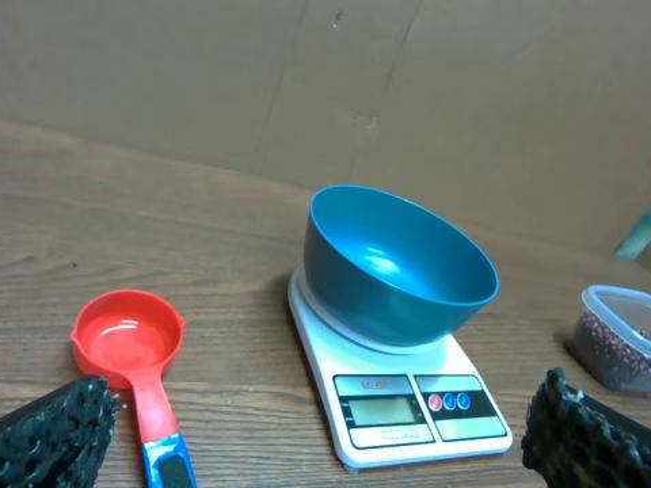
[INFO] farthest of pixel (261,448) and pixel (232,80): pixel (232,80)
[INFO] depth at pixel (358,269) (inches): 11.9
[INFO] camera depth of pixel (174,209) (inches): 18.6
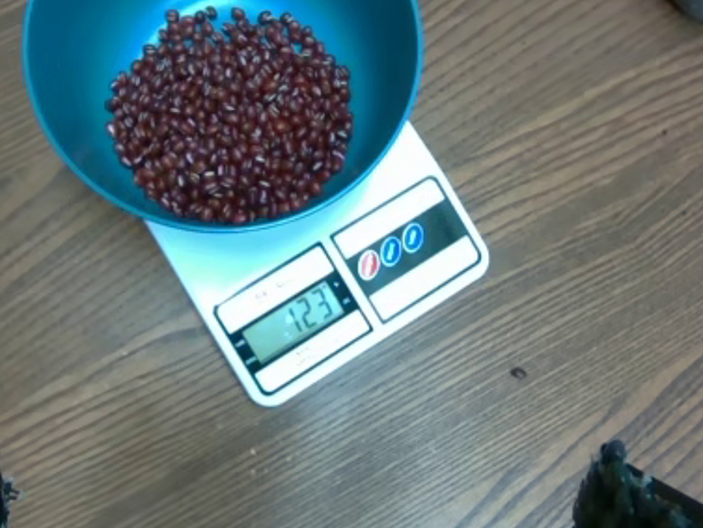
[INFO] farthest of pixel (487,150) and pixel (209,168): pixel (487,150)
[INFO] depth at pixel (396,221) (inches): 13.1
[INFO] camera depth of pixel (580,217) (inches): 14.6
